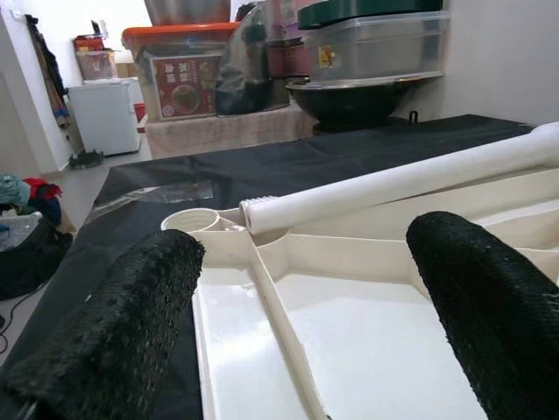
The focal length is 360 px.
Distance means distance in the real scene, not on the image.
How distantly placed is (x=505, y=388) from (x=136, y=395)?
0.223ft

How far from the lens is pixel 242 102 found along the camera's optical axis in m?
1.149

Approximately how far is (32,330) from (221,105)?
37.89 inches

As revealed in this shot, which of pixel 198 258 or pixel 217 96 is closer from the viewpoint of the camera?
pixel 198 258

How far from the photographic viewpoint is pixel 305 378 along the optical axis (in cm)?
18.3

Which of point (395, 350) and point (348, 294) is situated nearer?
point (395, 350)

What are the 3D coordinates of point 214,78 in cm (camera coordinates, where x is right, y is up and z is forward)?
(-21.2, 40.4, 110.4)

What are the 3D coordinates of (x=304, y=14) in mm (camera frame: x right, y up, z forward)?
(55, 491, 899)

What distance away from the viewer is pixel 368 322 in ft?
0.767

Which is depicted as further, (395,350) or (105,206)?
(105,206)

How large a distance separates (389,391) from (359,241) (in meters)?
0.119

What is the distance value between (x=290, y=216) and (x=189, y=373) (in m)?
0.140

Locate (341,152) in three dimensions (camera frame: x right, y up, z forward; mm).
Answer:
(103, 97, 618)

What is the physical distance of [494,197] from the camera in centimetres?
35.4

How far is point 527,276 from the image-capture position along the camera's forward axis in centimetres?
6.5

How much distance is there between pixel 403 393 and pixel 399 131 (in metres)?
0.634

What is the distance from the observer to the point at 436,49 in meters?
0.892

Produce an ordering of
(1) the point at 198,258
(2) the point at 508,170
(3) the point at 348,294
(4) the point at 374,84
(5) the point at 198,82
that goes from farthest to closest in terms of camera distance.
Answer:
(5) the point at 198,82 > (4) the point at 374,84 > (2) the point at 508,170 > (3) the point at 348,294 > (1) the point at 198,258

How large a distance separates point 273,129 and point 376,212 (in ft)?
2.994

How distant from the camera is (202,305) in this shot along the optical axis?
0.244 metres

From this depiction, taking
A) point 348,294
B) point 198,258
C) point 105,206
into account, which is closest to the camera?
point 198,258

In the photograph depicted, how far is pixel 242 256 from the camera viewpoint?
29.2 centimetres

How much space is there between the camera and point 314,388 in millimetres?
174
